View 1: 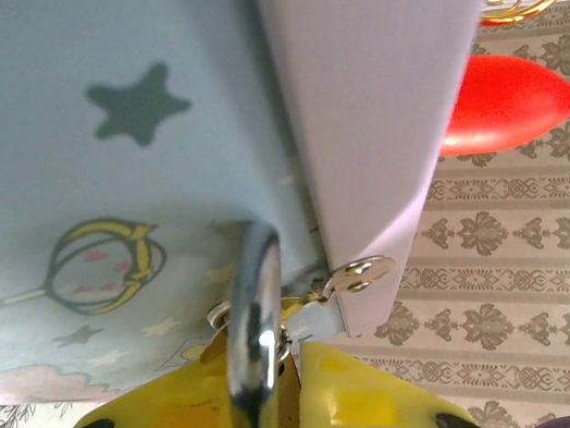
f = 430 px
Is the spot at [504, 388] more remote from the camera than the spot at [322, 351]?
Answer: Yep.
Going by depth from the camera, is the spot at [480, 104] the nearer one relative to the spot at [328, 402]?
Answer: Nope.
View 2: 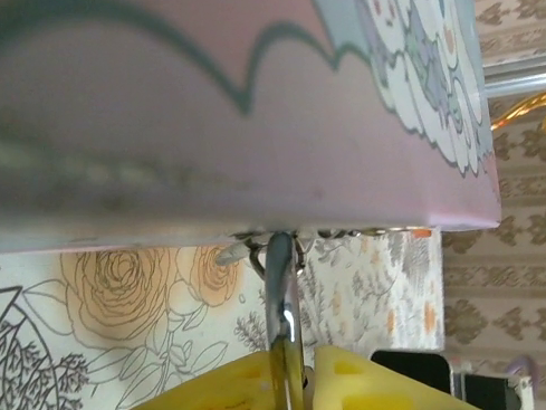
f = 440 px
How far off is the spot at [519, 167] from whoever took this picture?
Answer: 26.8 inches.
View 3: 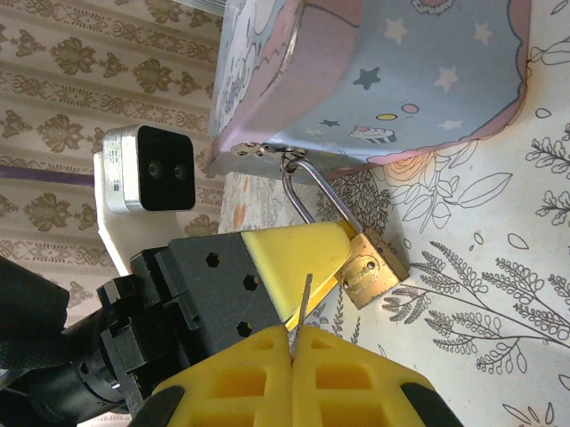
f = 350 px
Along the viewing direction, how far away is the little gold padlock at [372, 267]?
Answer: 5.6 inches.
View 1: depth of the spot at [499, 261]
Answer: 26.1 inches.
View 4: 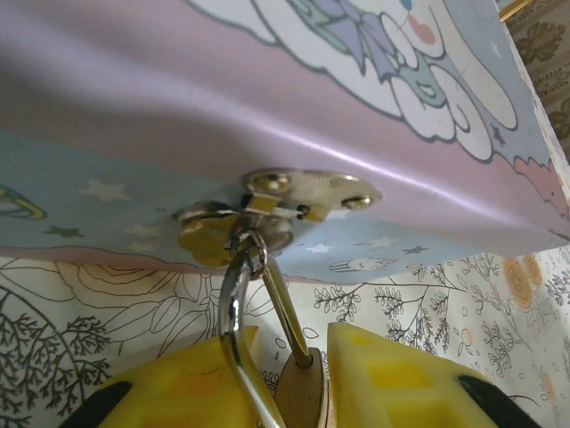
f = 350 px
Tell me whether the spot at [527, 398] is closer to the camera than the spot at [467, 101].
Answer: Nope.
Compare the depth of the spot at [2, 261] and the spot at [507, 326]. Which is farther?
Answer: The spot at [507, 326].
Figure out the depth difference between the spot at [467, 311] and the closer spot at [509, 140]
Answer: 4.3 inches.
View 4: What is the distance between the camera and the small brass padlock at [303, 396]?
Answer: 3.6 inches.
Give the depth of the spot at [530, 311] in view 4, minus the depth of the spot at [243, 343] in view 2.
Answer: 2.9 inches.
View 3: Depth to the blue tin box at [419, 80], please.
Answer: 3.6 inches.
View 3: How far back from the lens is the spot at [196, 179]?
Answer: 27.2 inches.
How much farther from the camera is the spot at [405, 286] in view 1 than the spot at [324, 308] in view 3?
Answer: 18.7 inches.
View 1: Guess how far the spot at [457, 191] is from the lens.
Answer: 27.1 inches.
